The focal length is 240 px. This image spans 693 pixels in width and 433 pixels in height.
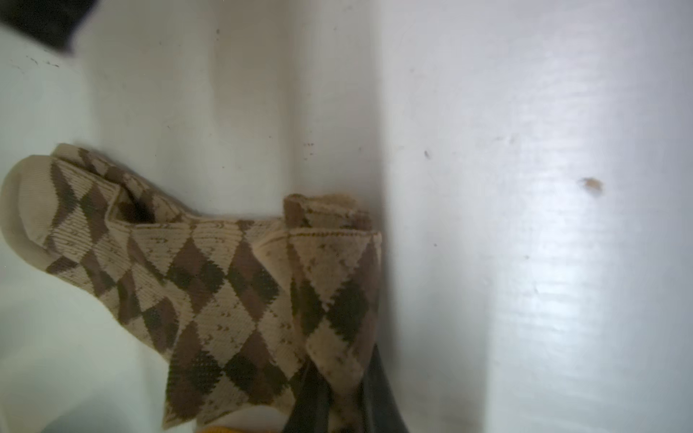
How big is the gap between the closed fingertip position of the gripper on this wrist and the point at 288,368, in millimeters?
25

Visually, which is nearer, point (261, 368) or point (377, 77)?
point (377, 77)

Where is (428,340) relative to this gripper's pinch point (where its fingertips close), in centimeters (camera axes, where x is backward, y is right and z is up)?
(0.4, 3.1, 0.8)

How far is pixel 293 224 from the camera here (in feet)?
0.245

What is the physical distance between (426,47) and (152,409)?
0.854 ft

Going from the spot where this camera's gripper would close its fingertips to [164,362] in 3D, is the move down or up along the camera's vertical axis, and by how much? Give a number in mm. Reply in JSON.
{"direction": "down", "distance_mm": 38}

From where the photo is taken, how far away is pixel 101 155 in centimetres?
14.9

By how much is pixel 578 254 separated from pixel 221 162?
0.451ft

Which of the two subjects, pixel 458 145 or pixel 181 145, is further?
pixel 181 145

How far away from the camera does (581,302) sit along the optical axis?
0.071 meters

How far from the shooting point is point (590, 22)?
0.202ft

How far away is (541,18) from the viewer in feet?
0.213

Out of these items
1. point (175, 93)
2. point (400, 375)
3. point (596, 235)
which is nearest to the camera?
point (596, 235)

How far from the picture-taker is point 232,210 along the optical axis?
116mm

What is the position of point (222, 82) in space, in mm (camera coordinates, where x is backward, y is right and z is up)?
(-106, -55, 55)

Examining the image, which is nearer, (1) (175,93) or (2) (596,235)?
(2) (596,235)

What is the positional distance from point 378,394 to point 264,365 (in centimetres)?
6.0

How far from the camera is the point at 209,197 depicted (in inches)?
4.73

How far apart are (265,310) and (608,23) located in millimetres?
136

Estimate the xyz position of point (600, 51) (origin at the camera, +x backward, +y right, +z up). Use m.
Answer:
(-0.062, 0.065, 0.040)

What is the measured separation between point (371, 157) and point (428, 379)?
0.081 metres

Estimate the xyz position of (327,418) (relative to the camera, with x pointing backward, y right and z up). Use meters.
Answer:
(-0.066, -0.005, -0.051)

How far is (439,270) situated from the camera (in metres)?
0.084

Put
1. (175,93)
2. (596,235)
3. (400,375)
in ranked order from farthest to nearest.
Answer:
(175,93) → (400,375) → (596,235)

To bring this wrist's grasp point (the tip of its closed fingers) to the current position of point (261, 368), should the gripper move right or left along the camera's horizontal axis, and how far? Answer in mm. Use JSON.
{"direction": "left", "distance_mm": 36}

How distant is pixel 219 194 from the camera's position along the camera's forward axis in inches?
4.60

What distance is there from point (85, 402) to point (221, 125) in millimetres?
285
